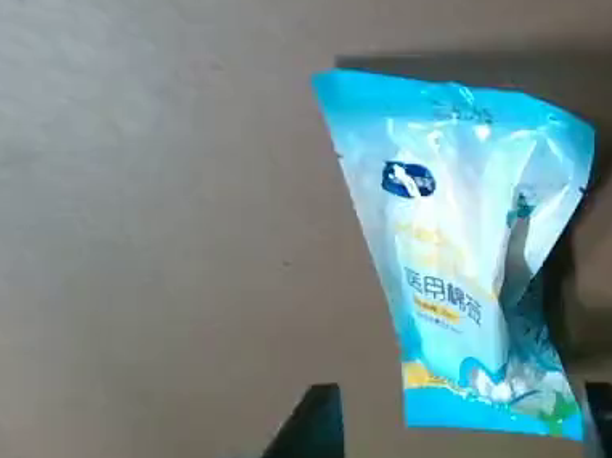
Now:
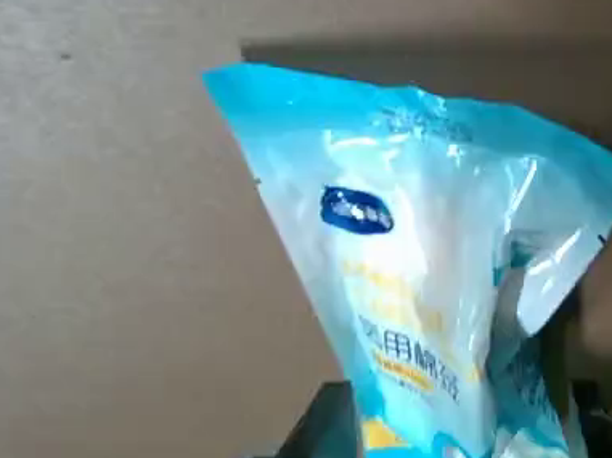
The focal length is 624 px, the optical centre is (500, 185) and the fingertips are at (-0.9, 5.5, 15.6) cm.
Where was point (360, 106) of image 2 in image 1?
[416, 99]
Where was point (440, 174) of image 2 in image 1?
[469, 148]
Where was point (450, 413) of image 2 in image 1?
[474, 337]
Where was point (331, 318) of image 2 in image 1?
[386, 271]
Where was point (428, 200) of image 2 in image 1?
[460, 168]
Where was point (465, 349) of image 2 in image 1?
[486, 279]
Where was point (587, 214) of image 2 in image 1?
[571, 170]
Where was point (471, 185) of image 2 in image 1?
[491, 155]
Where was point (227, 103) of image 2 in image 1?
[324, 100]
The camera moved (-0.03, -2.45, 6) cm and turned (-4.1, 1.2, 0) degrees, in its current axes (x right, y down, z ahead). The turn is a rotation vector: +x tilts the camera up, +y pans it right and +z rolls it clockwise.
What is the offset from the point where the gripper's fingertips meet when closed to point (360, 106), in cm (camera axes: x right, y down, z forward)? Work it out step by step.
Match in image 1: (416, 99)
Lens distortion: small
Without the rotation = (416, 99) rotated by (4.1, -1.2, 0) degrees = (402, 53)
Disparity in y = 53 - 106 = -53 px
Pixels from centre = 53 - 185 = -132 px
Depth = (focal length × move down - pixels from centre × move ahead) / disparity = (624 × (-2.45) - (-132) × 6) / (-53) = (-1528.8 - (-792)) / (-53) = -736.8 / (-53) = 13.9 cm
Right of the camera = (x - centre x) × depth / focal length = (360 - 500) × 13.9 / 624 = -3.1 cm
Down from the camera = (y - centre y) × depth / focal length = (106 - 185) × 13.9 / 624 = -1.8 cm
From the fingertips = (right, down, depth) - fingertips = (-3.1, -1.8, 13.9) - (-0.9, 5.5, 15.6) = (-2.2, -7.3, -1.7) cm
Is that point where the fingertips would close? no
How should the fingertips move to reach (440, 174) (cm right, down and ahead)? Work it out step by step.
Match in image 1: (469, 148)
Lens distortion: small
Without the rotation = (469, 148) rotated by (4.1, -1.2, 0) degrees = (456, 103)
Disparity in y = 103 - 174 = -71 px
Pixels from centre = 103 - 185 = -82 px
Depth = (focal length × move down - pixels from centre × move ahead) / disparity = (624 × (-2.45) - (-82) × 6) / (-71) = (-1528.8 - (-492)) / (-71) = -1036.8 / (-71) = 14.6 cm
Right of the camera = (x - centre x) × depth / focal length = (440 - 500) × 14.6 / 624 = -1.4 cm
Down from the camera = (y - centre y) × depth / focal length = (174 - 185) × 14.6 / 624 = -0.3 cm
From the fingertips = (right, down, depth) - fingertips = (-1.4, -0.3, 14.6) - (-0.9, 5.5, 15.6) = (-0.5, -5.8, -1.0) cm
Is that point where the fingertips would close? no
